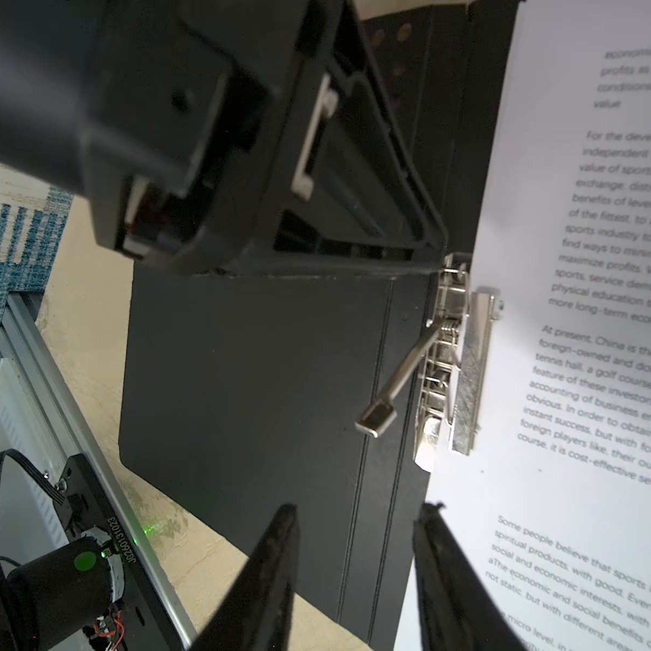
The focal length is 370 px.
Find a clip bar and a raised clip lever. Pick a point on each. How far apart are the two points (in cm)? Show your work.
Clip bar: pixel (470, 372), depth ≈ 17.1 cm
Raised clip lever: pixel (399, 377), depth ≈ 14.3 cm
Gap in the image plane ≈ 3.6 cm
Depth gap = 17.1 - 14.3 = 2.8 cm
Total distance = √(gap in the image plane² + depth gap²) = √(3.6² + 2.8²) = 4.6 cm
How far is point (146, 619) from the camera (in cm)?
29.5
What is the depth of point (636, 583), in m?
0.145
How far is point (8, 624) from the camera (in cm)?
24.7
